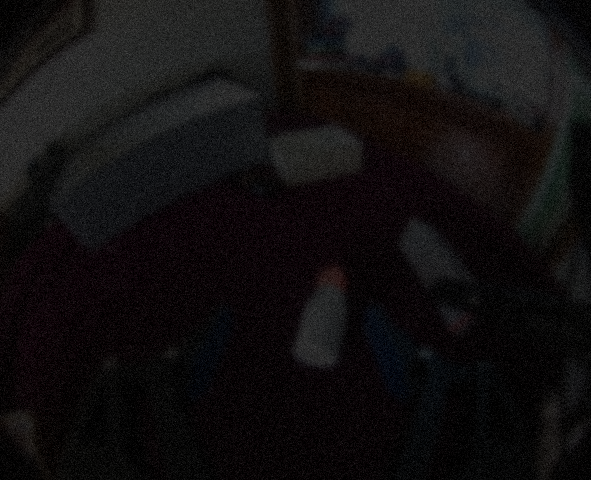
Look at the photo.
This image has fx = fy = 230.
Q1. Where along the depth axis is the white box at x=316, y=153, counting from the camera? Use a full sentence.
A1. Looking through the camera, the white box at x=316, y=153 is about 23.8 centimeters away.

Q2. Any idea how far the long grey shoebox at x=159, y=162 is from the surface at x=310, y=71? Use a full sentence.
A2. The estimated distance from the surface at x=310, y=71 to the long grey shoebox at x=159, y=162 is 108.8 centimeters.

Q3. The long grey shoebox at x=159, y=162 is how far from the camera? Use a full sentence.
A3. From the lens, the long grey shoebox at x=159, y=162 is about 20.3 centimeters away.

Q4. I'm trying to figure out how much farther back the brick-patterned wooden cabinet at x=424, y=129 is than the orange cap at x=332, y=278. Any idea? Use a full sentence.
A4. Compared with the orange cap at x=332, y=278, the brick-patterned wooden cabinet at x=424, y=129 is farther from the lens by 47.0 centimeters.

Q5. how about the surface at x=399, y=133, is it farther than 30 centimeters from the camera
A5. Yep

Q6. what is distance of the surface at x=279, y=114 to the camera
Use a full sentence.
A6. From the viewpoint of this photo, the surface at x=279, y=114 is 46.2 centimeters away.

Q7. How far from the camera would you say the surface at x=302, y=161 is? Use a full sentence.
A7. The distance between the camera and the surface at x=302, y=161 comes out to 24.0 centimeters.

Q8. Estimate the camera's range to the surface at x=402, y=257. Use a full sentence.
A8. The surface at x=402, y=257 is at a depth of 18.1 centimeters.

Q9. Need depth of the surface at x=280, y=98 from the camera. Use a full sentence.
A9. In this image, the depth of the surface at x=280, y=98 is roughly 124.4 centimeters.

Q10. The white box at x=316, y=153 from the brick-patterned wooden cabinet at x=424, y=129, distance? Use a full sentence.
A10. A string stretched from the white box at x=316, y=153 to the brick-patterned wooden cabinet at x=424, y=129 would measure 65.2 centimeters.

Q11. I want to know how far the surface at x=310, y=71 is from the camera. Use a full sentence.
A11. The depth at the surface at x=310, y=71 is 89.3 centimeters.

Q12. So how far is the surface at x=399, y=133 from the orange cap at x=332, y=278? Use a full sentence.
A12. The real-world distance between the surface at x=399, y=133 and the orange cap at x=332, y=278 is approximately 81.2 centimeters.

